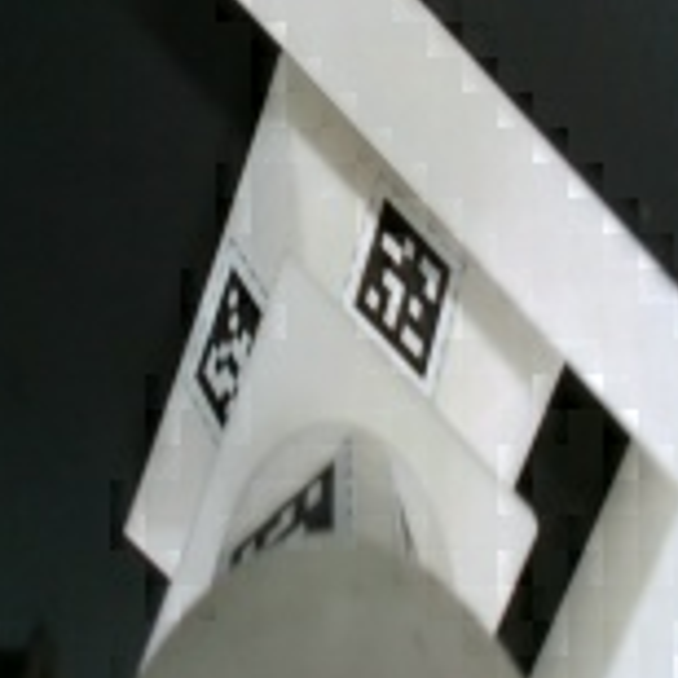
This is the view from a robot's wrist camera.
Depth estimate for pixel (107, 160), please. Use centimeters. 18.4 cm
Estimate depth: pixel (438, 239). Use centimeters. 16.9 cm
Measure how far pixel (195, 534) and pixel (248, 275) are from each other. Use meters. 0.051 m
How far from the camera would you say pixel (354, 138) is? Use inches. 6.7 in
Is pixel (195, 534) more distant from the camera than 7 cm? Yes
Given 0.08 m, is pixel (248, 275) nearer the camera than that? No
